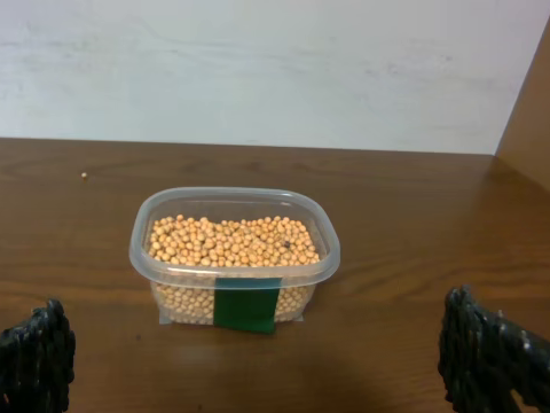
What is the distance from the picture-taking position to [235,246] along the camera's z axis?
0.981 feet

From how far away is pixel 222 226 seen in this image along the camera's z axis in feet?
1.06

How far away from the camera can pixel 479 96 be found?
644 mm

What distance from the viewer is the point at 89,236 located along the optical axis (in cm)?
36.8

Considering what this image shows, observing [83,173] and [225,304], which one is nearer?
[225,304]

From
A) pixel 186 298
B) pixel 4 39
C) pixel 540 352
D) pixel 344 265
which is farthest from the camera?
pixel 4 39

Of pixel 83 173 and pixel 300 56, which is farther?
pixel 300 56

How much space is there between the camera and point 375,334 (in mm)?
310

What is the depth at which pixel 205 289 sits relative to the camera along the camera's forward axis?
0.25 meters

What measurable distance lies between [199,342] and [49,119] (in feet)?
1.49

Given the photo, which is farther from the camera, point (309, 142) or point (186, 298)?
point (309, 142)

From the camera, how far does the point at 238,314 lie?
27.6 cm

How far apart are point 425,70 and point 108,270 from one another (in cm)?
55.0

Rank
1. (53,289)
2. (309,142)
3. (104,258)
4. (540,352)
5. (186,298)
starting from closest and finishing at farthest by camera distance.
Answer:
(540,352)
(186,298)
(53,289)
(104,258)
(309,142)

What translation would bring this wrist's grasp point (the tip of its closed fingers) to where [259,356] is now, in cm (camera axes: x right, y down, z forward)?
(-0.4, 7.7, 18.2)

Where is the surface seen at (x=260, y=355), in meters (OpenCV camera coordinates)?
(-0.011, 0.111, 0.278)

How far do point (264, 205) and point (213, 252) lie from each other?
0.08 metres

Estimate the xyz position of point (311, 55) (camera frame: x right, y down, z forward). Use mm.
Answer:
(53, -226, 562)

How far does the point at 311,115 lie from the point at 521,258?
1.146ft

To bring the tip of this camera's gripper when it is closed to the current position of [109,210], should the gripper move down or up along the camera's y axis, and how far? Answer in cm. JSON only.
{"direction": "up", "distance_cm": 3.0}

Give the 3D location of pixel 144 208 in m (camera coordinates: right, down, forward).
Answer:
(-0.106, 0.001, 0.296)

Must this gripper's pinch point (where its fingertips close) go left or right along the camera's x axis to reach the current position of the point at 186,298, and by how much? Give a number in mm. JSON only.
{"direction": "left", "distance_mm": 56}

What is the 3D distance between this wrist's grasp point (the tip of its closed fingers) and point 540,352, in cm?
6.0

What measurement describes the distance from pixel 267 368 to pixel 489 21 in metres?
0.60

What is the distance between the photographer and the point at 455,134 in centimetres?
67.4

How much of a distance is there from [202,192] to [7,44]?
1.293 ft

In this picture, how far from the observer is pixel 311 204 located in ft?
1.11
